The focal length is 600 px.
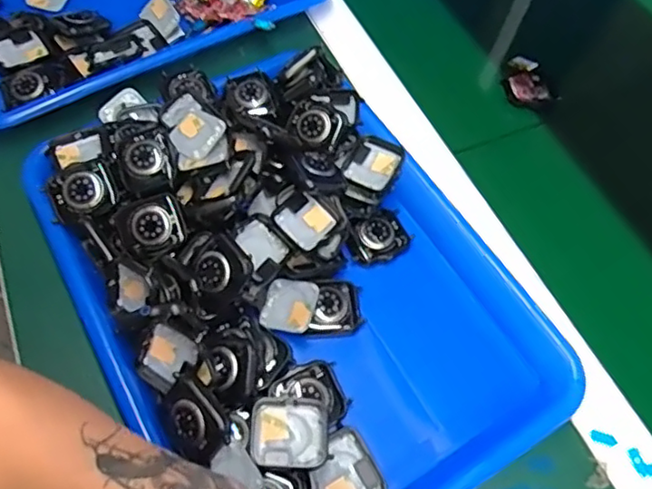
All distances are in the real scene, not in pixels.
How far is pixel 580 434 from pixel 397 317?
13.0cm

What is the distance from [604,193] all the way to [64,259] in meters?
0.816

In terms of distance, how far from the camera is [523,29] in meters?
0.910

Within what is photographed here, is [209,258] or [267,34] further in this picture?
[267,34]

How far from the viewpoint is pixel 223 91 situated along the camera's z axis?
45.3cm

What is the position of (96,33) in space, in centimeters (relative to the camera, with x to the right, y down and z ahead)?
(-19.1, -17.6, 48.1)

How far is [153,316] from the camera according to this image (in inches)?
13.66

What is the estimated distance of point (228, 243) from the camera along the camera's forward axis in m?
0.366

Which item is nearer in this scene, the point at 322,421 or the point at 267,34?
the point at 322,421

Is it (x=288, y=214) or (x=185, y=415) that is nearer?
(x=185, y=415)

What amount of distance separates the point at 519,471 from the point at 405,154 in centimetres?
21.2

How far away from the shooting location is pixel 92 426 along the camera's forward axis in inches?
11.65

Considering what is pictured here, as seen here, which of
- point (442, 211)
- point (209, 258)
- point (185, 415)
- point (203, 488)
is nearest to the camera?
point (203, 488)

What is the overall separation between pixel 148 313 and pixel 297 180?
0.124 metres

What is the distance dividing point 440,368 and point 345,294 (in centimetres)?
7.9

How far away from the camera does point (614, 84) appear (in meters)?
0.825

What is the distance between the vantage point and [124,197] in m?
0.386

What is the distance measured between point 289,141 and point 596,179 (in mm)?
691

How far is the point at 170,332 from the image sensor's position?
0.348 meters

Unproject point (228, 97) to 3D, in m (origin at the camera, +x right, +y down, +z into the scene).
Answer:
(-0.074, -0.112, 0.447)

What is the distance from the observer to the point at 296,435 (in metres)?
0.351

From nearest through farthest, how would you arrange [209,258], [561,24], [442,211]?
[209,258] < [442,211] < [561,24]

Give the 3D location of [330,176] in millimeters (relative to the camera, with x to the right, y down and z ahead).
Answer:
(3, -47, 402)
